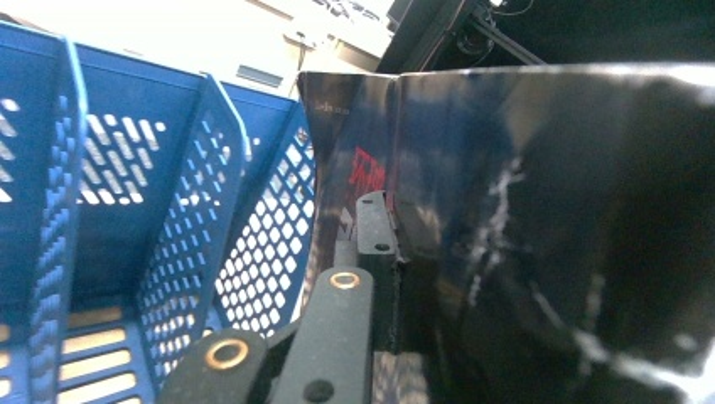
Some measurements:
Need depth of pixel column 0, row 93 from the camera. Report lengths in cm. Tell me briefly.
Answer: Approximately 20.8 centimeters.
How far from the camera would you say pixel column 31, row 135 is, in cm? Tell me briefly.
Answer: Close to 23.0 centimeters.
Where along the depth axis is pixel column 69, row 211, counting from the camera, in cm? Tell me briefly.
Answer: It's 17.8 centimeters away.
Please report the distance between the lens and pixel column 363, row 56. Report lengths in cm. Tell me briefly.
Answer: I'd say 185.1 centimeters.
Need the closer of pixel column 7, row 197 and pixel column 56, row 56 to the camera. Tell me briefly.
Answer: It looks like pixel column 56, row 56 is nearer.
